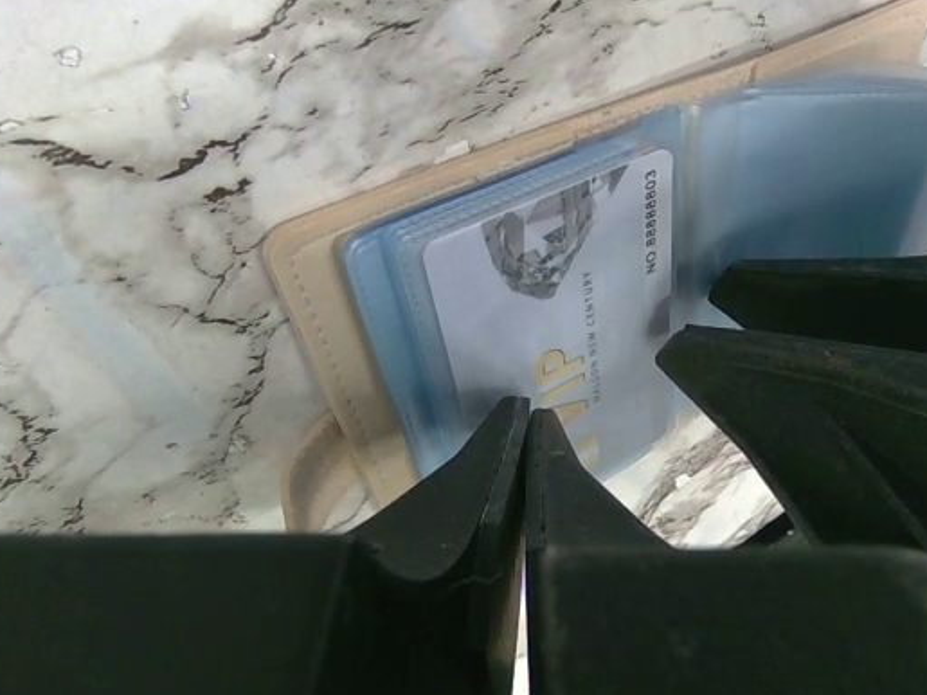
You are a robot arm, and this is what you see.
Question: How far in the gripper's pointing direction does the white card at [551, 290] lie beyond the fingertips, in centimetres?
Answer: 1.7 centimetres.

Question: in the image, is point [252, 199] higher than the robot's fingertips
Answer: Yes.

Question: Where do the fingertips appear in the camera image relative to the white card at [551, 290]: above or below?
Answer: Below.

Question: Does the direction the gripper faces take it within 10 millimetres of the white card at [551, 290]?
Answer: No.

